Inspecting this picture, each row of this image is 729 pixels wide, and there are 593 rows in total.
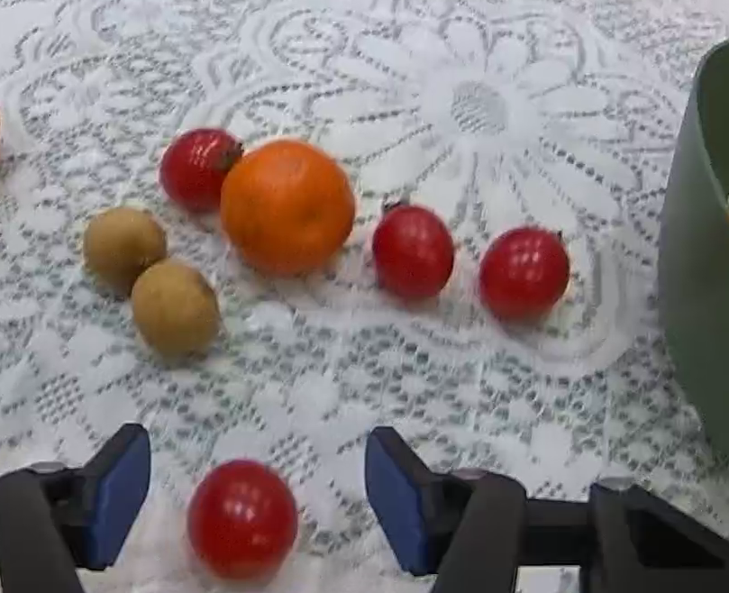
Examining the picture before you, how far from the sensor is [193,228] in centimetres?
24.1

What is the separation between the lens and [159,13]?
1.056ft

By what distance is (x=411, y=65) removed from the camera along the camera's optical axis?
314 mm

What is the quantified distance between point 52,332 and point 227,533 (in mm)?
99

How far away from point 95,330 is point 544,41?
10.96 inches

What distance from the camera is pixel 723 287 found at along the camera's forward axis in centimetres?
16.5

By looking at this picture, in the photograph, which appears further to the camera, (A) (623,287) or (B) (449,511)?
(A) (623,287)

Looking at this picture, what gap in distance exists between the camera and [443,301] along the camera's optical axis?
9.24 inches

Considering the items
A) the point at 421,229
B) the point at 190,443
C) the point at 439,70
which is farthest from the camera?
the point at 439,70

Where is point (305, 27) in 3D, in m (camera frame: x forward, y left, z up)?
(0.326, 0.027, 0.137)

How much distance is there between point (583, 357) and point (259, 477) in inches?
4.82

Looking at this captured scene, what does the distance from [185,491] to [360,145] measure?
158 mm

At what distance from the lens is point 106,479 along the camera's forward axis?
0.332 ft

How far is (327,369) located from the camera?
214 mm

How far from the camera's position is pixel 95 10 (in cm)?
32.2

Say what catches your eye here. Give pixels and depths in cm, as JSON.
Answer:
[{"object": "red tomato", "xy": [243, 517], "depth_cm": 15.8}]

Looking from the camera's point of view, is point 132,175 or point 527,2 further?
point 527,2

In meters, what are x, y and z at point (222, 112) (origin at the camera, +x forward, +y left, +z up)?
(0.280, 0.060, 0.080)
